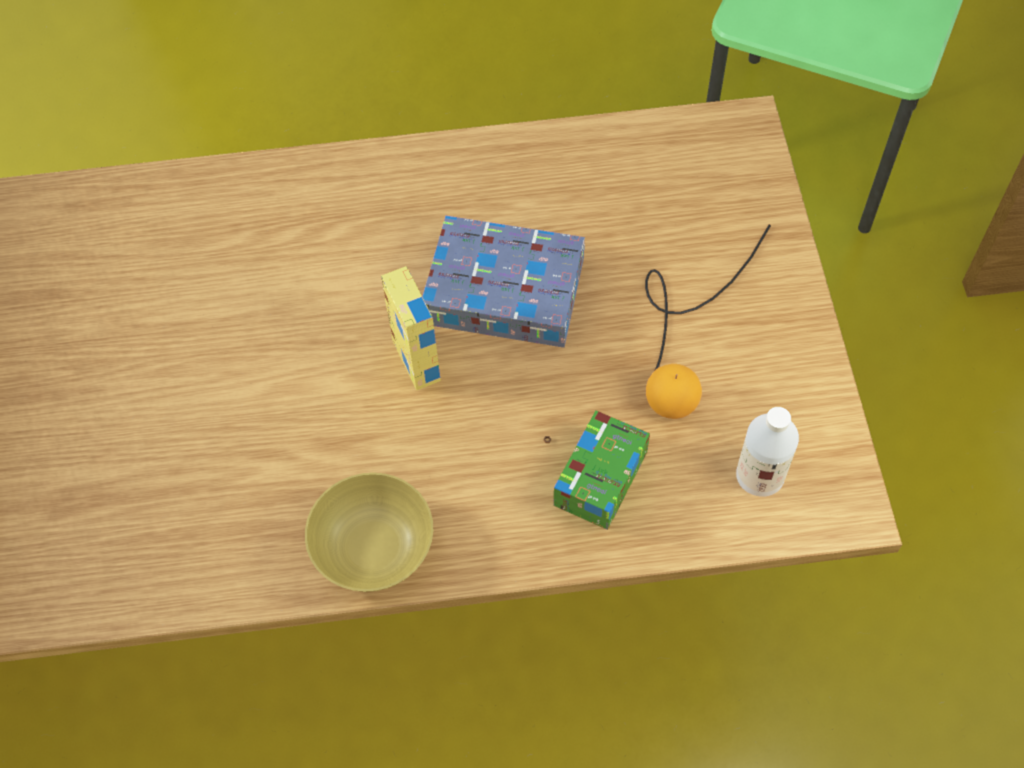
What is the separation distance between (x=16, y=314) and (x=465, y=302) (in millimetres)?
689

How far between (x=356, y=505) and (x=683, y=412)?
0.475m

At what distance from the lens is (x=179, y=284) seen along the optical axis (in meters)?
2.070

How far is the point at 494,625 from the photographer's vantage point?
2530mm

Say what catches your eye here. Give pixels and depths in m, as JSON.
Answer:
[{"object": "box", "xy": [504, 280], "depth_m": 1.993}]

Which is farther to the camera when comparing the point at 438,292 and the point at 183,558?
the point at 438,292

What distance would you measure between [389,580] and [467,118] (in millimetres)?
1608

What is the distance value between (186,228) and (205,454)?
1.331ft

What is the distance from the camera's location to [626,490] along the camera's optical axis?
6.126ft

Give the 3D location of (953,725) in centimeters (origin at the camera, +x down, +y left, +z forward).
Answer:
(61.3, -79.3, 242.1)

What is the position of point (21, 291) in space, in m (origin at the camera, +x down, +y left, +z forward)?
(-0.142, 0.753, 2.069)

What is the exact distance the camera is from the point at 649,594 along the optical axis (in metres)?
2.555

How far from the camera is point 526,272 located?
199.9 centimetres

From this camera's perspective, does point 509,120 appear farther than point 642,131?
Yes

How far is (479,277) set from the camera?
199.6 centimetres

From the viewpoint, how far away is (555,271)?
1.999 m

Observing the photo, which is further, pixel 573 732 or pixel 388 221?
pixel 573 732

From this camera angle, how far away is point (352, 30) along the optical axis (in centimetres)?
329.0
